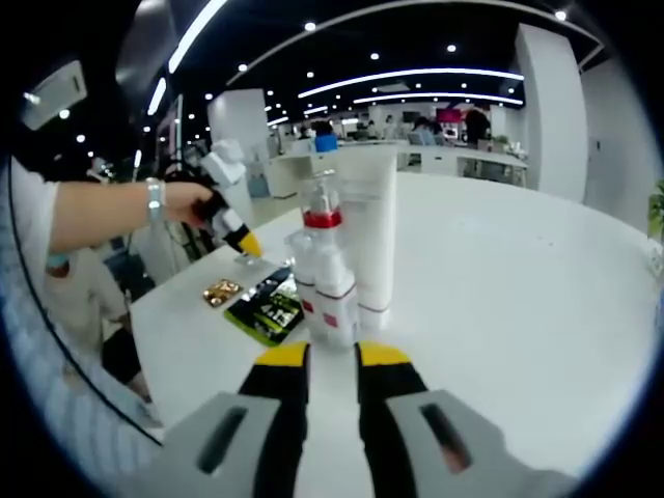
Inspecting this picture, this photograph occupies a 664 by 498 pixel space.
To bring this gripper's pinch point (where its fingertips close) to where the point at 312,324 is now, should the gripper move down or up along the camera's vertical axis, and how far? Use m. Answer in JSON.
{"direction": "down", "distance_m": 0.026}

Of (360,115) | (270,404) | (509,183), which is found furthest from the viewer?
(360,115)

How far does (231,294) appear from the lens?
0.327 meters

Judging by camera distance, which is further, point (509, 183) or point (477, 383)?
point (509, 183)

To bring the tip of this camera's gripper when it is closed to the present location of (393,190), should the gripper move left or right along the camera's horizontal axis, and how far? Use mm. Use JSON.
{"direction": "right", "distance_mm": 36}

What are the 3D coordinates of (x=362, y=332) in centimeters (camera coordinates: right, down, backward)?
(3.5, 9.8, -23.9)

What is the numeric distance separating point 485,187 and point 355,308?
953 millimetres

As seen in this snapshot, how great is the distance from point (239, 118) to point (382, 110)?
3.357 metres

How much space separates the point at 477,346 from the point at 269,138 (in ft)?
14.253

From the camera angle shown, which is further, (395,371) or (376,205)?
(376,205)

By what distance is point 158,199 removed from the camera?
23.2 centimetres

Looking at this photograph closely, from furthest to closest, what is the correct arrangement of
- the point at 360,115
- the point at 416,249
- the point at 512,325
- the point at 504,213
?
the point at 360,115
the point at 504,213
the point at 416,249
the point at 512,325

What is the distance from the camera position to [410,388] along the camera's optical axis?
6.8 cm

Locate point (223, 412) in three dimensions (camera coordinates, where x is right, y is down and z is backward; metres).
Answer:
(-0.036, 0.054, -0.050)

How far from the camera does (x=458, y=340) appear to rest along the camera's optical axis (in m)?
0.200

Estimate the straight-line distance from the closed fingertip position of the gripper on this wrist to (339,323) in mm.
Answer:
62

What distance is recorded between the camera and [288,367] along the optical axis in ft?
0.276

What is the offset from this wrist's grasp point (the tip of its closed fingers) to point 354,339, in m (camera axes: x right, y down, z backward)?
(0.011, 0.039, -0.084)

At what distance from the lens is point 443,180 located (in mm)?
926

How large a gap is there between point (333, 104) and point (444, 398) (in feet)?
19.308

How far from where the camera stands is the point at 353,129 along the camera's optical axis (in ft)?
15.549

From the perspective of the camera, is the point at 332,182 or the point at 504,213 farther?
the point at 504,213

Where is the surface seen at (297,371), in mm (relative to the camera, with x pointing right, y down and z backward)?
(-15, 53, -82)

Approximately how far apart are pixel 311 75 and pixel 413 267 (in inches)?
186.25

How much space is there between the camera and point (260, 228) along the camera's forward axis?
0.595m

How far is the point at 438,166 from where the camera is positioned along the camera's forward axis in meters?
1.960

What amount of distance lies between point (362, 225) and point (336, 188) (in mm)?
40
